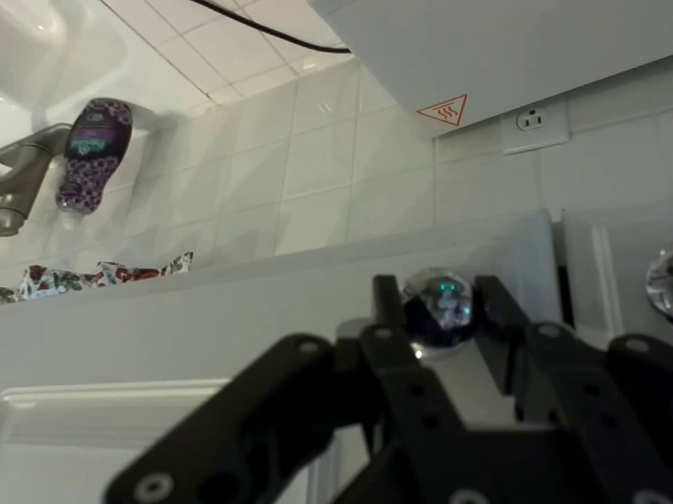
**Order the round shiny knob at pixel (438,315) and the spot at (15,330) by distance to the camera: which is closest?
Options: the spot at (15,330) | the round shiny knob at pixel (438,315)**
the round shiny knob at pixel (438,315)

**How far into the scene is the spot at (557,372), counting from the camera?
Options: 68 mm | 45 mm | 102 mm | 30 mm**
102 mm

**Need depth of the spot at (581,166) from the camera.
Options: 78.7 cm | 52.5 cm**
52.5 cm

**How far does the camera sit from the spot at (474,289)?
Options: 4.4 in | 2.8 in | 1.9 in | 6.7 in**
6.7 in

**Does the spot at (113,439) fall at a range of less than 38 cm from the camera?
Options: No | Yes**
Yes

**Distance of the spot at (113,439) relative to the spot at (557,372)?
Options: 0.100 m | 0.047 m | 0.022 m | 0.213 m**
0.213 m

